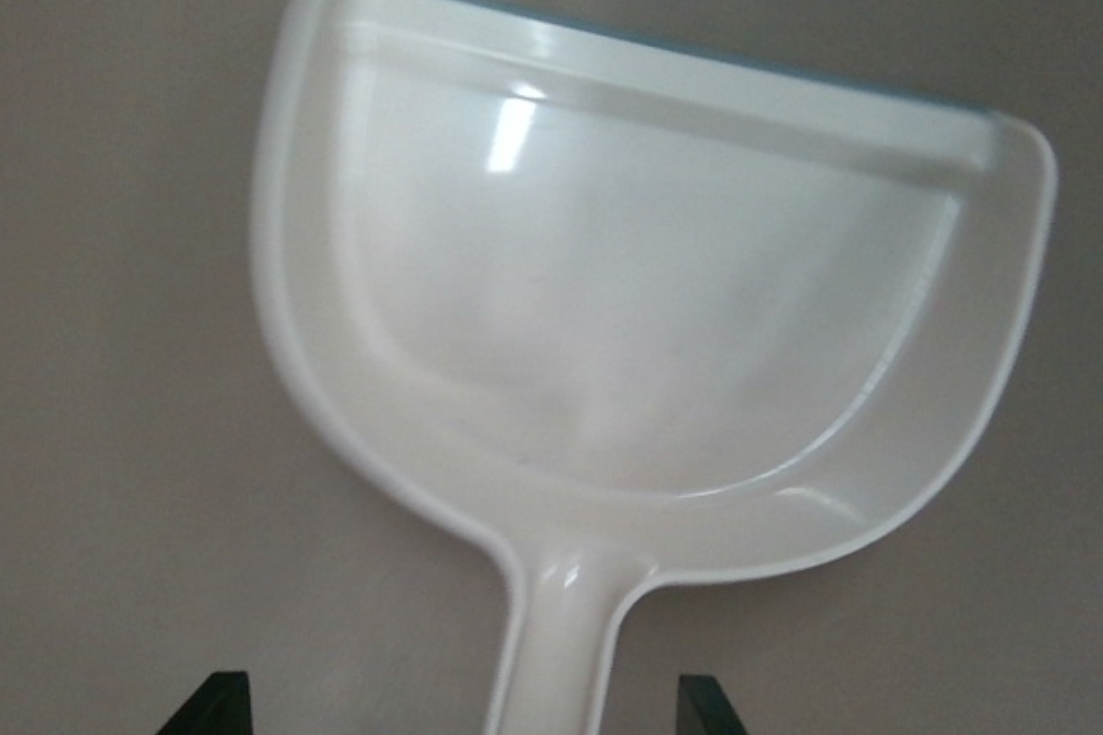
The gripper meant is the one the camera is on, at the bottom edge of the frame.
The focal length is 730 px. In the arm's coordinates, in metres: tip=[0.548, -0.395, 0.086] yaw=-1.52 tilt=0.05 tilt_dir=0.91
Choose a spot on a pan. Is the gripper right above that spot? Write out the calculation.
Pan: pixel (657, 305)
Where the gripper would land: (492, 606)
Error right in the image ≈ 0.058 m
Error up in the image ≈ 0.103 m
Image right, in the arm's axes = (cos(yaw), sin(yaw)) = (cos(-1.52), sin(-1.52)) = (0.051, -0.999)
Image up, in the arm's axes = (-sin(yaw), cos(yaw)) = (0.999, 0.051)
Move = error right · image right + error up · image up = 0.058 · (0.051, -0.999) + 0.103 · (0.999, 0.051) = (0.106, -0.053) m
Target = tip + move = (0.548, -0.395) + (0.106, -0.053) = (0.654, -0.448) m
Length of the move = √(0.106² + (-0.053)²) = 0.119 m
Lined up (within 0.02 m)? 0.119 ≥ 0.02, so no
